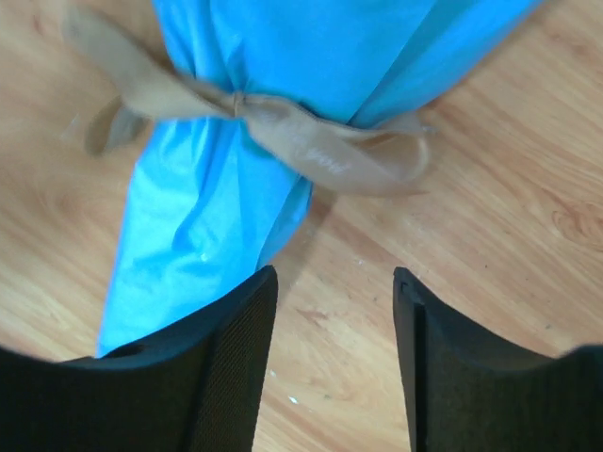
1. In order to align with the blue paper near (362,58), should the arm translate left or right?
Right.
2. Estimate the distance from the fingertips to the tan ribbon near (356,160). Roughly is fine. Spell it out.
Eight centimetres.
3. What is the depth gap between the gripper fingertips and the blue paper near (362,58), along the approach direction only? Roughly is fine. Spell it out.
Eight centimetres.
